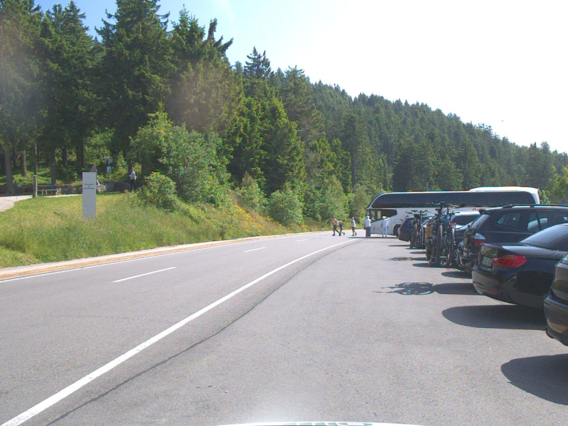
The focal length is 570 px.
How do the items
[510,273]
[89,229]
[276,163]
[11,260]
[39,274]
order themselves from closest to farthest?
[510,273] < [39,274] < [11,260] < [89,229] < [276,163]

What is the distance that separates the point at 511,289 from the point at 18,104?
210 feet

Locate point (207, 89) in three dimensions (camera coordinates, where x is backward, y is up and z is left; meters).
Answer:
(-52.84, 10.78, 7.09)

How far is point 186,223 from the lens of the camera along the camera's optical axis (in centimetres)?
3857

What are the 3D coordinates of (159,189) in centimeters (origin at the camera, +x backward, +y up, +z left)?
(-3850, 153, 830)

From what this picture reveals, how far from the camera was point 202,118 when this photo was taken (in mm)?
52594

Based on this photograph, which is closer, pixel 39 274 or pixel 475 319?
pixel 475 319

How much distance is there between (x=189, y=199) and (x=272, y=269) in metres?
30.2

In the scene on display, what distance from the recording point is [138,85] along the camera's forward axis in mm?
59626

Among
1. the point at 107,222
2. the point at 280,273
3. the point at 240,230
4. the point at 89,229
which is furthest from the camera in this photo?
the point at 240,230

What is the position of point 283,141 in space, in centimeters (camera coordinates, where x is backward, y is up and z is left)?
(-7288, 873, 10)

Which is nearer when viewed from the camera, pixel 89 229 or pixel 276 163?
pixel 89 229

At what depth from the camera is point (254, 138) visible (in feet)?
232

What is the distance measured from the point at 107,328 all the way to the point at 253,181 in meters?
54.3

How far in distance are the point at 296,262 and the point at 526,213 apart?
878cm

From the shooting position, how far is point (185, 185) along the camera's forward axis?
42955 mm

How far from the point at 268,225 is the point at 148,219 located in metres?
24.7

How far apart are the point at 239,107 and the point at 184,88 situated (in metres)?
14.0

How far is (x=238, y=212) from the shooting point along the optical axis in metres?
54.7

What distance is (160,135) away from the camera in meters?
43.1

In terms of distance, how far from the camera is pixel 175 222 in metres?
37.4

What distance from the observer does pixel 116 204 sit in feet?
116
